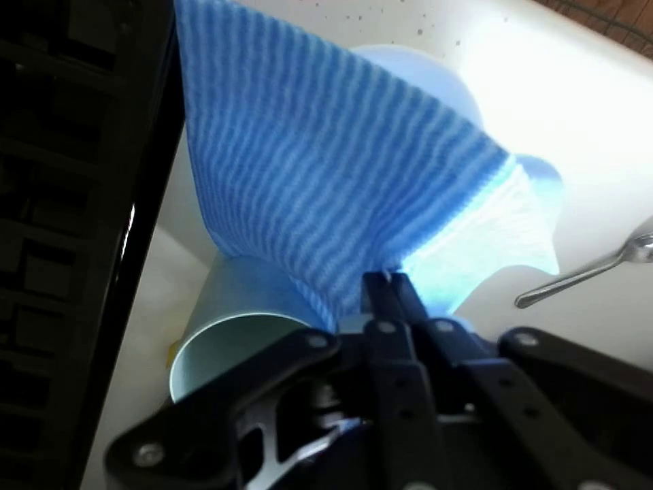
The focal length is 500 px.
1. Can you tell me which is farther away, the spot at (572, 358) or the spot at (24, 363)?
spot at (24, 363)
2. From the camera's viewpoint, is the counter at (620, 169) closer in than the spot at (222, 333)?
Nope
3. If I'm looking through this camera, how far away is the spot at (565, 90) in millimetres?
337
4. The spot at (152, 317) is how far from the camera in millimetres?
371
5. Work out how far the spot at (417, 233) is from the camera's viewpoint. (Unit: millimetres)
173
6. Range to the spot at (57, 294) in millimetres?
338
